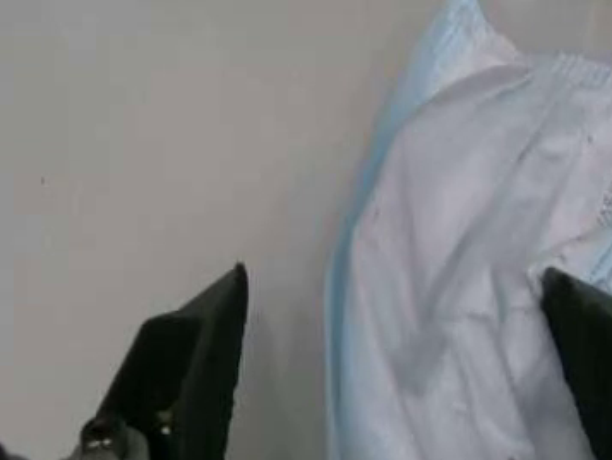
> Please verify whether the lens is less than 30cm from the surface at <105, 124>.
Yep
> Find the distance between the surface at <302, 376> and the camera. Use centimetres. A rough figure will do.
12cm
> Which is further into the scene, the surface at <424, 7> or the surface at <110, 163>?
The surface at <424, 7>
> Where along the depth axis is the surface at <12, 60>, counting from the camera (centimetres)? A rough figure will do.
20cm
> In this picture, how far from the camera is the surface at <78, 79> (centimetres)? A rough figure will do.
19cm
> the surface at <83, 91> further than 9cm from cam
Yep
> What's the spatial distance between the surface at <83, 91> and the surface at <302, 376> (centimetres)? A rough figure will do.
11cm
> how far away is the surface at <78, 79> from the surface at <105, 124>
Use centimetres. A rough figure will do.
2cm
